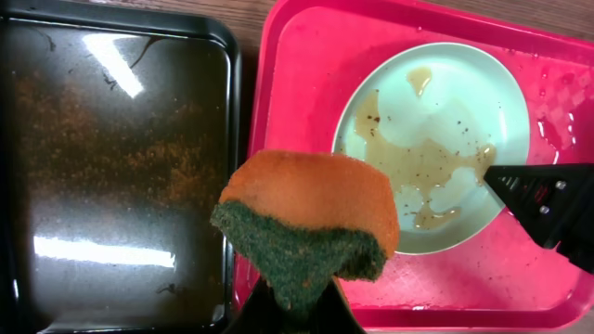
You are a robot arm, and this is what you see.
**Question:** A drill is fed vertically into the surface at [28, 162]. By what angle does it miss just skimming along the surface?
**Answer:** 88 degrees

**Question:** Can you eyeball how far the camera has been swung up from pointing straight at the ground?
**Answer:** 15 degrees

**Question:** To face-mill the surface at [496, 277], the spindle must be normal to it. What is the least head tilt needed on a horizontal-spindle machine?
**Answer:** 88 degrees

